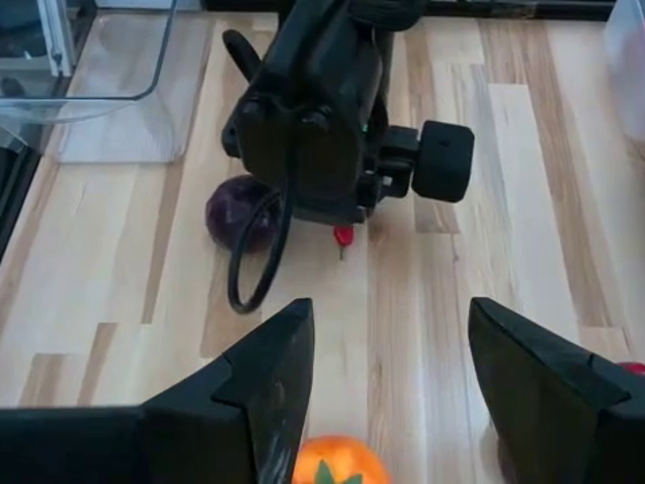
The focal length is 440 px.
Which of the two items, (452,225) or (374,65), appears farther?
(452,225)

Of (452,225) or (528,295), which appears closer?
(528,295)

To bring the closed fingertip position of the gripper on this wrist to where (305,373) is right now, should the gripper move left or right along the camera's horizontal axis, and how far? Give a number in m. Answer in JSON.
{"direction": "left", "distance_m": 0.021}

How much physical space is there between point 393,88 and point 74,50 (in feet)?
1.137

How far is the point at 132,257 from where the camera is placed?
0.390m

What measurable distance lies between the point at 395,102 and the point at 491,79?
0.366 ft

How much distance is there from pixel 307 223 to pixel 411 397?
17.2cm

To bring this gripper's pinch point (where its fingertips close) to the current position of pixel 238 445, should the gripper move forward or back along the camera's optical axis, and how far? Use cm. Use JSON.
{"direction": "back", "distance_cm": 5.1}

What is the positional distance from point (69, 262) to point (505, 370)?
0.398 metres

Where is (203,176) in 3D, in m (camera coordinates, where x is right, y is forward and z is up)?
(-0.112, 0.424, 0.062)

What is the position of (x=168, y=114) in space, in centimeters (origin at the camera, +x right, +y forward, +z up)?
(-13.2, 38.7, 11.0)

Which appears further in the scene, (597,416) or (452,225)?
(452,225)

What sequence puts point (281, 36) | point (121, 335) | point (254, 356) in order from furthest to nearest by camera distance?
point (121, 335) > point (281, 36) > point (254, 356)

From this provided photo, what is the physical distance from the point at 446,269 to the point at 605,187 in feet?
0.603

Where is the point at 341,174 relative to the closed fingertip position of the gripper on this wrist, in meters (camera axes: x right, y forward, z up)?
(-0.008, 0.105, 0.052)

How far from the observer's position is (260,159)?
0.218 meters

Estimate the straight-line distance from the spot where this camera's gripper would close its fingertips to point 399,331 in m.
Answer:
0.254

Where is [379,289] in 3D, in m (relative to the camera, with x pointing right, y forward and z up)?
(0.049, 0.368, -0.040)

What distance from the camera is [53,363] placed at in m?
0.352

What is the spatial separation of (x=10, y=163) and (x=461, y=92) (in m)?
0.456

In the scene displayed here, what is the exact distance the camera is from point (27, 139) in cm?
39.7

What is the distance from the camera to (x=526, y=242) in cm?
38.2

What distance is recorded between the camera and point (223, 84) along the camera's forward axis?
0.474 m

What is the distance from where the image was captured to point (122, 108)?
34.6 cm

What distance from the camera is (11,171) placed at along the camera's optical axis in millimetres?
432

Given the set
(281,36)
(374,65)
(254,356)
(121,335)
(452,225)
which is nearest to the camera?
(254,356)

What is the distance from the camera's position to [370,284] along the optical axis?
37.1 cm
